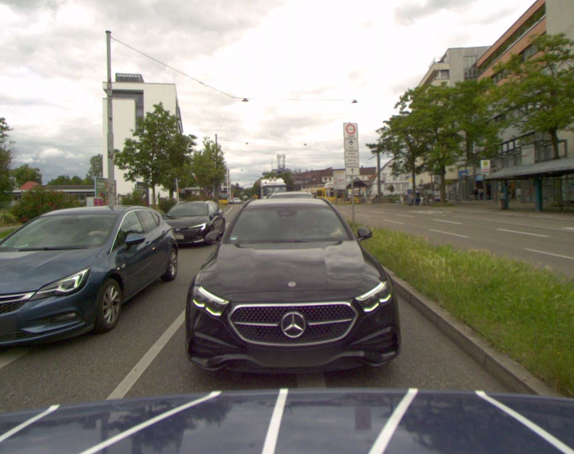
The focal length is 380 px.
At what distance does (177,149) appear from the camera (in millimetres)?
27074

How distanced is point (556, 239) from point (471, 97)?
2626 cm

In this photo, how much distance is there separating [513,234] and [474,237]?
7.71ft

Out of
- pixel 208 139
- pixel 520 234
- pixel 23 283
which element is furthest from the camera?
pixel 208 139

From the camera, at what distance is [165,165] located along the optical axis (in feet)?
89.0

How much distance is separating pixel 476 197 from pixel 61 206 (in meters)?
46.3

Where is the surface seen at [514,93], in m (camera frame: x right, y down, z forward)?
(16.13, -9.52, 26.53)

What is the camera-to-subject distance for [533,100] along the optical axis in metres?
29.5

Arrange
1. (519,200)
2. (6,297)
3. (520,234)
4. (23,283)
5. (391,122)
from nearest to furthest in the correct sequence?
(6,297) → (23,283) → (520,234) → (519,200) → (391,122)

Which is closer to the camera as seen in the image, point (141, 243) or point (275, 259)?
point (275, 259)

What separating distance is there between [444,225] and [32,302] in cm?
1843

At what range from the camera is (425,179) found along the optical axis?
7174cm

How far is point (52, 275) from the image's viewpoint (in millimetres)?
4190

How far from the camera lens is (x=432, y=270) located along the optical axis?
19.8 feet

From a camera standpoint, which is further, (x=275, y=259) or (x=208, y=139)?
(x=208, y=139)

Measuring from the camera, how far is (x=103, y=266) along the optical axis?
4659 mm

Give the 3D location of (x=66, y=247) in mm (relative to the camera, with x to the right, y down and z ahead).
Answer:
(-3492, 311, 6072)

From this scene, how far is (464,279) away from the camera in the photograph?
559 cm

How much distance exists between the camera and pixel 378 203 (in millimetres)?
51756

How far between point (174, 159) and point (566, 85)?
28.7 meters

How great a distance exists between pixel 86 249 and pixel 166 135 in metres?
25.7

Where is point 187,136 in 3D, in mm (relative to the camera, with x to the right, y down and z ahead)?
(-7288, -6668, 27635)

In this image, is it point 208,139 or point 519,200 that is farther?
point 208,139
